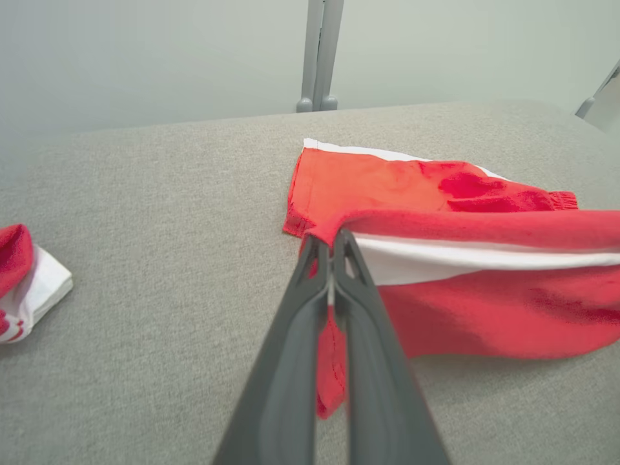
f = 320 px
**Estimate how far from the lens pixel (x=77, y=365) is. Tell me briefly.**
206 millimetres from the camera.

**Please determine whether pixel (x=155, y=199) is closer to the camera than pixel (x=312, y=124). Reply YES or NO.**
YES

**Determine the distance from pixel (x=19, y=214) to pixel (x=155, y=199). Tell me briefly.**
It comes to 117 millimetres.

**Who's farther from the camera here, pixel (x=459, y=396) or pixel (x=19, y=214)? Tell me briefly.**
Probably pixel (x=19, y=214).

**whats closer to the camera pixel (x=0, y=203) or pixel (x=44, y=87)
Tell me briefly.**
Should be pixel (x=0, y=203).

